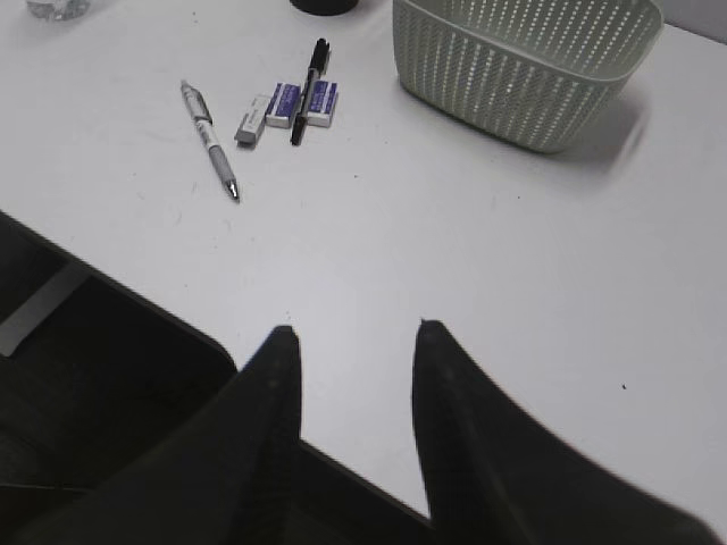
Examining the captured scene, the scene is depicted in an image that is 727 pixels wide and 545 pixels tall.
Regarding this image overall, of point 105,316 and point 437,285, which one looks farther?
point 105,316

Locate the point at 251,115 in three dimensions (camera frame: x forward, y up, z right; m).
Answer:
(0.467, 0.115, -0.096)

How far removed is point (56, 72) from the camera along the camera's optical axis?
0.500 metres

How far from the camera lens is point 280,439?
0.304 ft

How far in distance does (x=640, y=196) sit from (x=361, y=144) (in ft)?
0.760

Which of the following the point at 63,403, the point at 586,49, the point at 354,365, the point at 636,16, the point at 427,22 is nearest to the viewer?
the point at 354,365

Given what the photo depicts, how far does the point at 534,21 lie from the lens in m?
0.538

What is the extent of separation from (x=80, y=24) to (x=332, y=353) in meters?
0.420

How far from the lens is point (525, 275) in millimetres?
404

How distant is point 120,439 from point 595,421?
965mm

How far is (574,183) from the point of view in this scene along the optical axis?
1.510 feet

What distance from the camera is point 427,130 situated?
1.597ft

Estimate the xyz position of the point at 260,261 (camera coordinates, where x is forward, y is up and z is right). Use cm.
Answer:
(39.8, -0.7, -7.5)

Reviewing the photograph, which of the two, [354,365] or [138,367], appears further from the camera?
[138,367]

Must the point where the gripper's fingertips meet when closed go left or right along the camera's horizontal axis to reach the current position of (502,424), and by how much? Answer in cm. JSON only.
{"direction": "right", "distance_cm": 2.1}

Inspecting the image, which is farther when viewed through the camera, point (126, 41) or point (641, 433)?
point (126, 41)

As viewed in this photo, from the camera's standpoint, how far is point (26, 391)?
1.094 m

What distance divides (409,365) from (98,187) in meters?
0.271

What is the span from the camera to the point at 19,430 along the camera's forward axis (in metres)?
1.052

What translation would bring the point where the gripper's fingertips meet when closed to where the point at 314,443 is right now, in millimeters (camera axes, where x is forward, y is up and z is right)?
(206, -86, -29)

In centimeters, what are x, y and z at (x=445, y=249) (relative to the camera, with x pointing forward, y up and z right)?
(41.3, 0.2, 5.9)

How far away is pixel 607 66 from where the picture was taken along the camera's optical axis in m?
0.514

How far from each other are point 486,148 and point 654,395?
232 mm

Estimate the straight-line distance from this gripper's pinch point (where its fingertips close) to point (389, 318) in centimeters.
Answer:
25.6

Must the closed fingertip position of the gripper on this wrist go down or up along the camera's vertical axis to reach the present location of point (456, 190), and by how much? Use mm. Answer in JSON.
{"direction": "up", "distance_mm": 75}

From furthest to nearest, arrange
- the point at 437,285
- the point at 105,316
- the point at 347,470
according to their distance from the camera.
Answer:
1. the point at 105,316
2. the point at 437,285
3. the point at 347,470

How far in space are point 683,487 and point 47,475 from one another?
1.059 m
